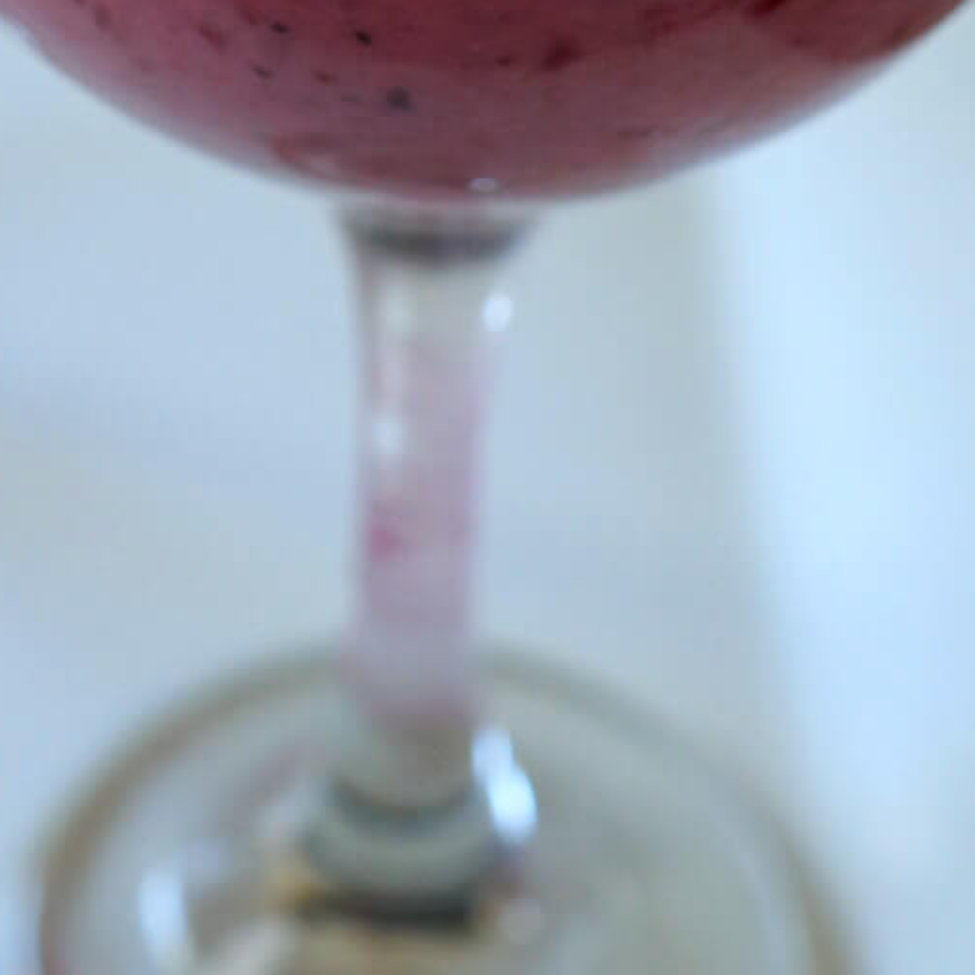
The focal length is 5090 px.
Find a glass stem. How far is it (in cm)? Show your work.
Pixel: (418, 571)
Opposite edges: (412, 910), (431, 213)
Size in pixels = √((431 − 412)² + (910 − 213)²) = 697 px
Real size ≈ 5.3 cm
Depth = focal length × real size / size in pixels = 5090 × 5.3 / 697 = 38.7 cm
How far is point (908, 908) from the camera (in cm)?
39.1
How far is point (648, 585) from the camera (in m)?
0.428
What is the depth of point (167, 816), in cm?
40.7
